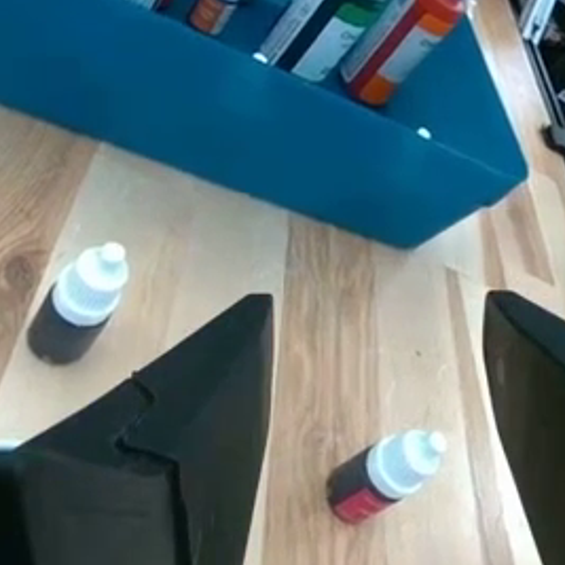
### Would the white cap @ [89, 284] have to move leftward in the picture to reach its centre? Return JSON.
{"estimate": "no"}

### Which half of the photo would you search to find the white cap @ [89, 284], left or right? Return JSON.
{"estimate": "left"}

